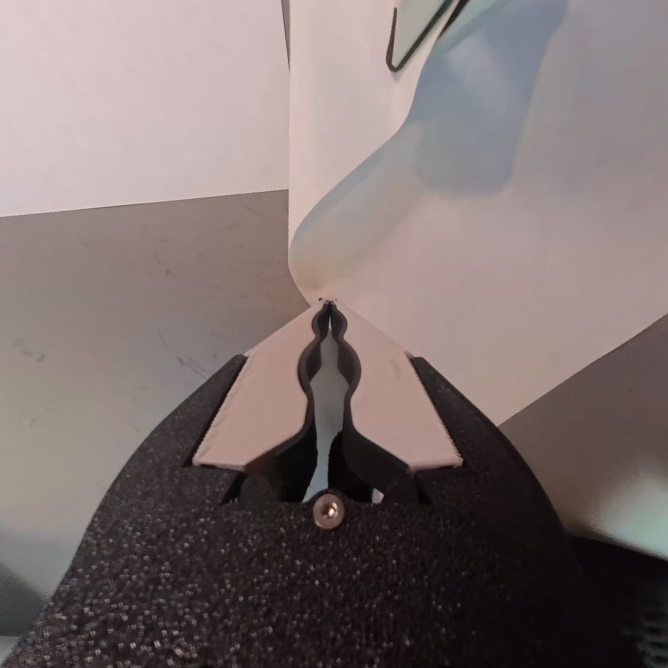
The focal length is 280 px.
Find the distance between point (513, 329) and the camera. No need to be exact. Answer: 16 centimeters
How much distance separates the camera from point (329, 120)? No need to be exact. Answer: 13 centimeters
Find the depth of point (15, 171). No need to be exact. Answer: 13 centimeters
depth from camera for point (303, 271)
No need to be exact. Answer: 15 centimeters
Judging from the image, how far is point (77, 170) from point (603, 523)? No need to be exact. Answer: 38 centimeters
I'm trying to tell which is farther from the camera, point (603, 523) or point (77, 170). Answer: point (603, 523)
